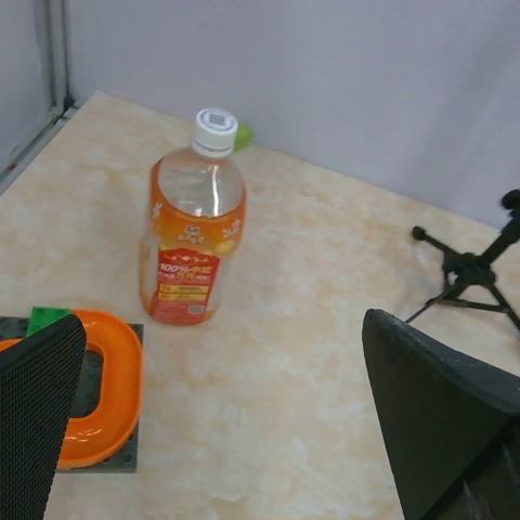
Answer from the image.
Could the robot's hand less easily wrap fully around the cap at column 213, row 132 than around the orange bottle at column 192, row 244? Answer: no
If the picture loses rows of pixels from its top, does the cap at column 213, row 132 outlast the orange bottle at column 192, row 244? Answer: no
